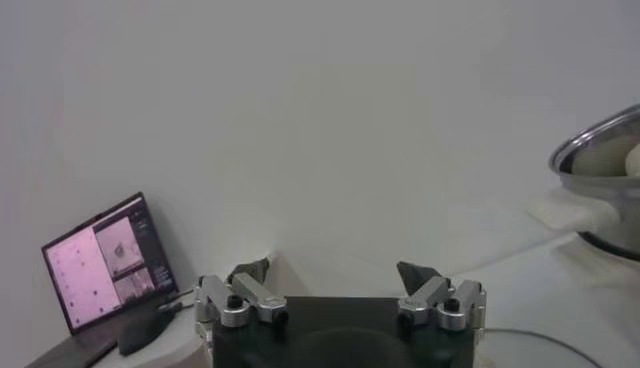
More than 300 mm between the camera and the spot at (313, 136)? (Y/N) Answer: Y
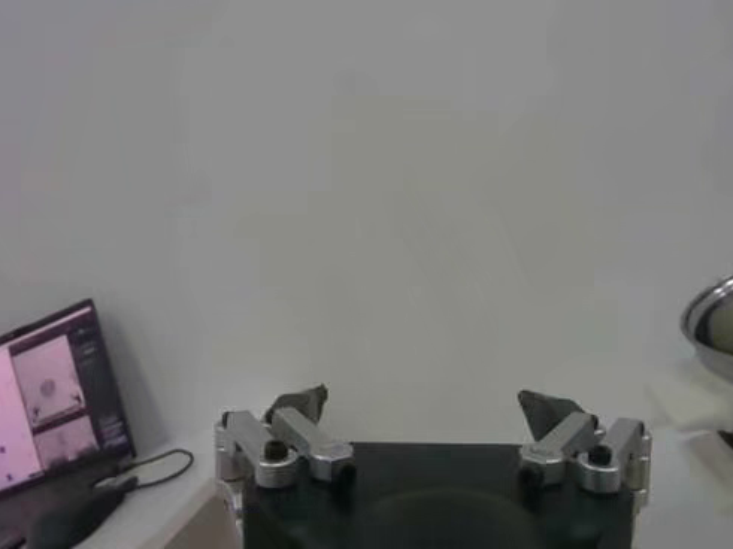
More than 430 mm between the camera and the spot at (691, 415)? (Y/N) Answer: N
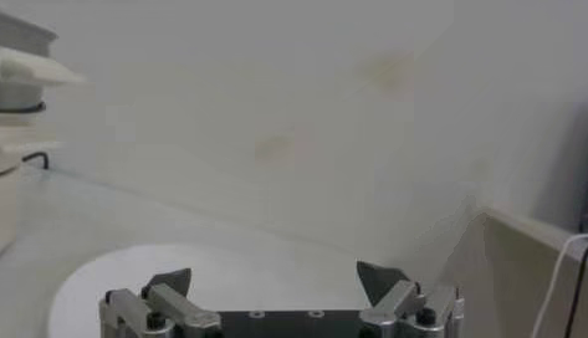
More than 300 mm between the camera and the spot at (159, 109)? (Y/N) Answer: Y
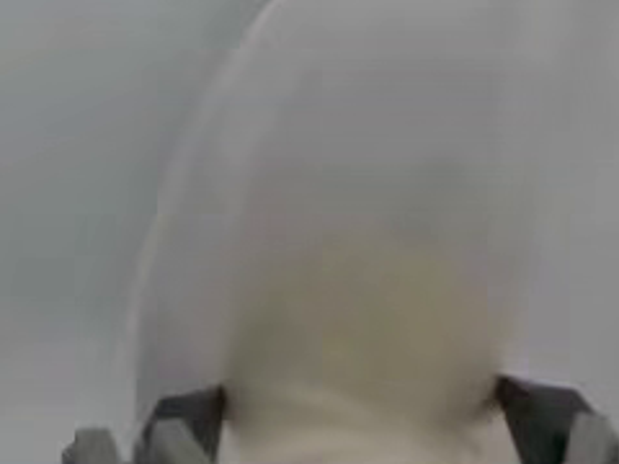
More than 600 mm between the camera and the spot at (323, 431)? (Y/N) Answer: N
